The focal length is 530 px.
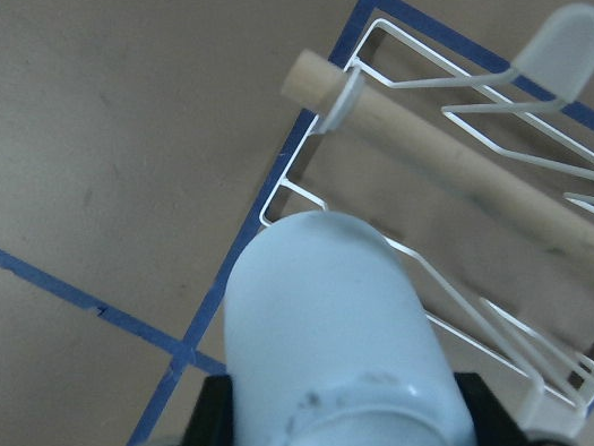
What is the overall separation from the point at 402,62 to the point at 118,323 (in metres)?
0.229

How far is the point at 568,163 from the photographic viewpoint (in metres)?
0.309

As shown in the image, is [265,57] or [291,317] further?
[265,57]

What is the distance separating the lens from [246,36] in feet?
0.981

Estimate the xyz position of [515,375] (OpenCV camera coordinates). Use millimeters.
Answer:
(135, 94, 326)

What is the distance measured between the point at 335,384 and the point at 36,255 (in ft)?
0.849

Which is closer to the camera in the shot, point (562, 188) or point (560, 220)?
point (560, 220)

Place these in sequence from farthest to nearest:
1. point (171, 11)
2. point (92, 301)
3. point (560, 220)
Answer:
point (92, 301)
point (171, 11)
point (560, 220)

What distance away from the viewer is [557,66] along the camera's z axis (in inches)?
5.83

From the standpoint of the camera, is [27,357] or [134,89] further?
[27,357]

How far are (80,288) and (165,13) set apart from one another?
17.0 centimetres

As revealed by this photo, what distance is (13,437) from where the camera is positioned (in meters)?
0.335

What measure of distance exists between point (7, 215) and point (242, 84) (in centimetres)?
16.1

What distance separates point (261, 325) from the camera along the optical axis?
0.146 m

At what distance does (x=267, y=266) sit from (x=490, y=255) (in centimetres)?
19.7

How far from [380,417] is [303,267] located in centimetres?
5.2

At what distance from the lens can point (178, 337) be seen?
324mm

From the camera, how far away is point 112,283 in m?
0.320

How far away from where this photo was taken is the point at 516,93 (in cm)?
30.2

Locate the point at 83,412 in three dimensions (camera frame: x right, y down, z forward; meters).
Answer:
(-0.133, 0.118, 0.332)

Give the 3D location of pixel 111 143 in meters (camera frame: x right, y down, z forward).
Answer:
(-0.109, -0.047, 0.308)

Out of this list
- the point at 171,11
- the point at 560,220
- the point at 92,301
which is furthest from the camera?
the point at 92,301

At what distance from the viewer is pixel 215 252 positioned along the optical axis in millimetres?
317
